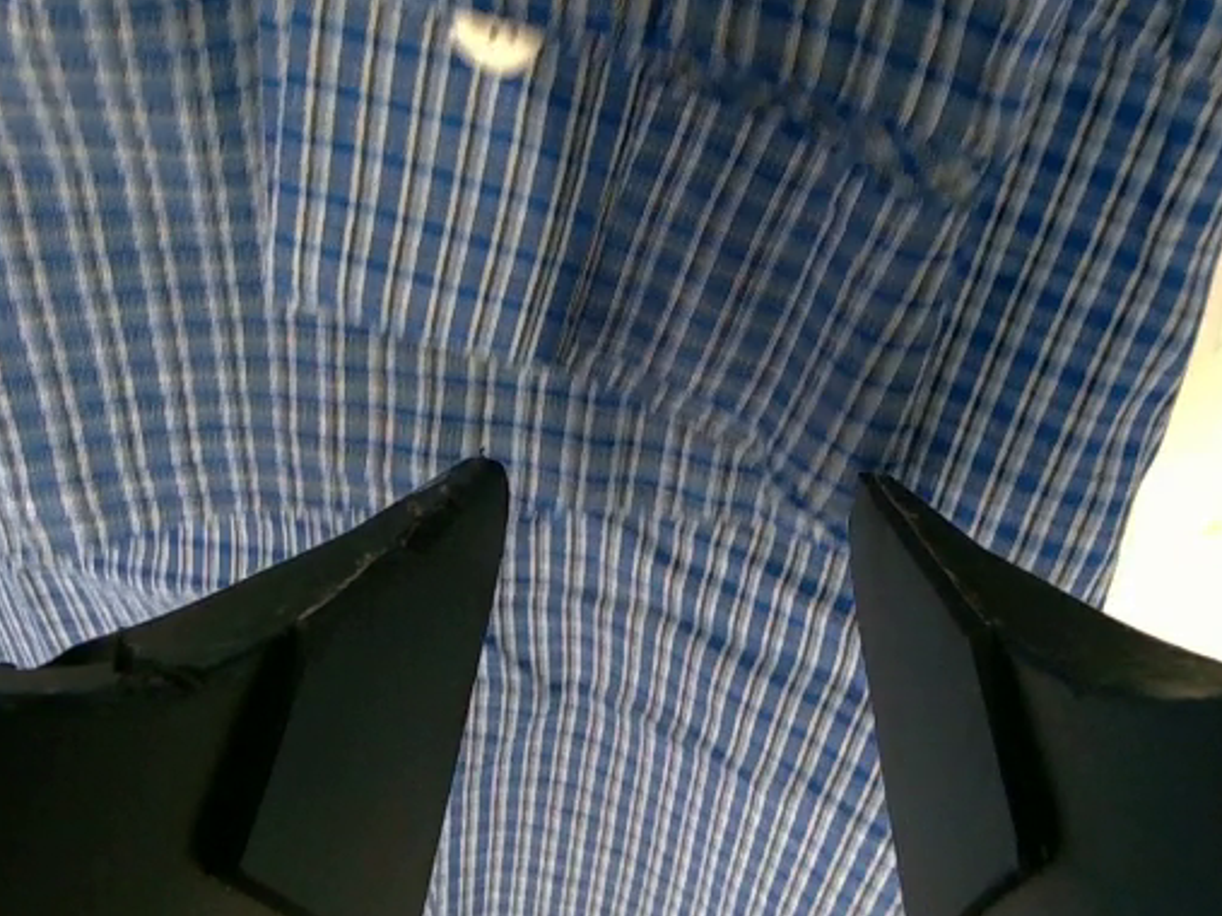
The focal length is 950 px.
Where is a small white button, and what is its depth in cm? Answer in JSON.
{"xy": [497, 42], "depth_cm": 13.3}
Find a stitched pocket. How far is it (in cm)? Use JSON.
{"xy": [760, 206], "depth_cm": 14.2}
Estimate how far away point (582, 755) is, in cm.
22.7
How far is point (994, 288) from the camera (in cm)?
14.1
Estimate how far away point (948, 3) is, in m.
0.120
